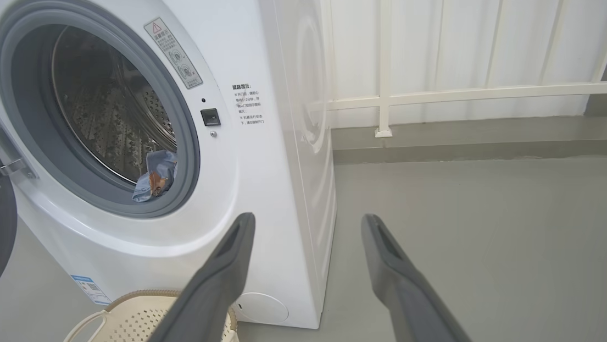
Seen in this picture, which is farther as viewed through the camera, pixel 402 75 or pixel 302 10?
pixel 402 75

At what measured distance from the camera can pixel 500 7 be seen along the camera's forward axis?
883 mm

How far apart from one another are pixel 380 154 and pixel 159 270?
2.796 feet

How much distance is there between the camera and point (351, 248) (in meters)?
0.718

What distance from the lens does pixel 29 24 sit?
12.50 inches

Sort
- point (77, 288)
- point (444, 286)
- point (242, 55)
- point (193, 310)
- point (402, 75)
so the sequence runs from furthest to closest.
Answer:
point (402, 75) > point (77, 288) > point (444, 286) > point (242, 55) > point (193, 310)

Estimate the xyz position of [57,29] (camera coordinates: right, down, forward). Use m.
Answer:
(-0.367, -0.212, 0.378)

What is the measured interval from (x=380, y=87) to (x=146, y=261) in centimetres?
94.6

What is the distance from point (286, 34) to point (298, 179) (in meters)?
0.190

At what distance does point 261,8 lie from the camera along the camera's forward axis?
0.265 metres

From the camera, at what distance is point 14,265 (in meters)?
0.853

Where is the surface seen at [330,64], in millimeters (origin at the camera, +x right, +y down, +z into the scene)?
(103, -416, 1055)

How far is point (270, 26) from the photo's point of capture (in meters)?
0.284

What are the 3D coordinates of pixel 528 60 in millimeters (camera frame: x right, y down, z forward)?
(814, -399, 960)

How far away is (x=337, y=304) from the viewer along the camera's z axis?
0.579m

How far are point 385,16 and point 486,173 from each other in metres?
0.641

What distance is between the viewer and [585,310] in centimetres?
48.5

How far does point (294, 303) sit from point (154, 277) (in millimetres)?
291

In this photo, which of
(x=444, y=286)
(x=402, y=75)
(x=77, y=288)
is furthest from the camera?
(x=402, y=75)

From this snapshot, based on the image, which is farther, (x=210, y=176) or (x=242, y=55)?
(x=210, y=176)

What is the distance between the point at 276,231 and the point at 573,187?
3.164 ft

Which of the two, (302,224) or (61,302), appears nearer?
(302,224)

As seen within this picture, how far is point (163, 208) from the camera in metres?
0.447
